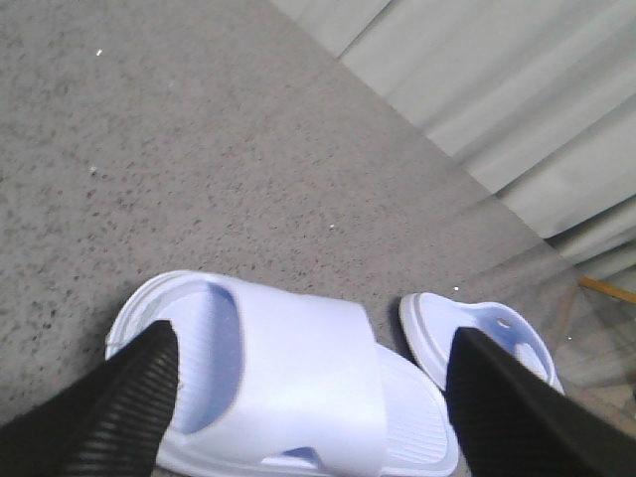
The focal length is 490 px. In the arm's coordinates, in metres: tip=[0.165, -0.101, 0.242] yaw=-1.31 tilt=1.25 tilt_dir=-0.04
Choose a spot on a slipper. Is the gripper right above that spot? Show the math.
Slipper: at (290, 392)
Going straight down, the gripper lands: below the image
Error right in the image ~ 0.059 m
Error up in the image ~ 0.037 m
Image right, in the arm's axes = (cos(yaw), sin(yaw)) = (cos(-1.31), sin(-1.31)) = (0.258, -0.966)
Image up, in the arm's axes = (-sin(yaw), cos(yaw)) = (0.966, 0.258)
Move = error right * image right + error up * image up = 0.059 * (0.258, -0.966) + 0.037 * (0.966, 0.258) = (0.051, -0.047) m
Target = tip + move = (0.165, -0.101) + (0.051, -0.047) = (0.216, -0.148) m
Distance to move = sqrt(0.051**2 + (-0.047)**2) = 0.069 m
Lined up (within 0.02 m)? 0.069 >= 0.02, so no
